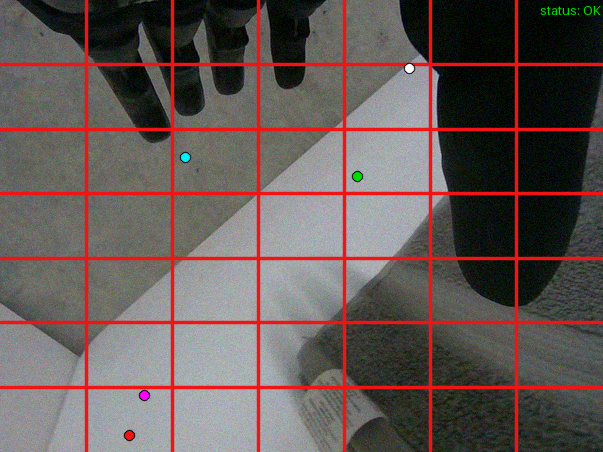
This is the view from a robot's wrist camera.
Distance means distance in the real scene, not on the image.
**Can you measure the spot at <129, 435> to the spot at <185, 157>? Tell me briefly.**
Roughly 417 mm in a straight line.

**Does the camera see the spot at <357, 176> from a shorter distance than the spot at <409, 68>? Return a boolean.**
true

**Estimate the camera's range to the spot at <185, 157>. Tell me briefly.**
Looks like 616 mm.

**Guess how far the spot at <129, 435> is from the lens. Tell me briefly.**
That's 341 mm.

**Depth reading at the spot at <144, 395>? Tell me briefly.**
About 381 mm.

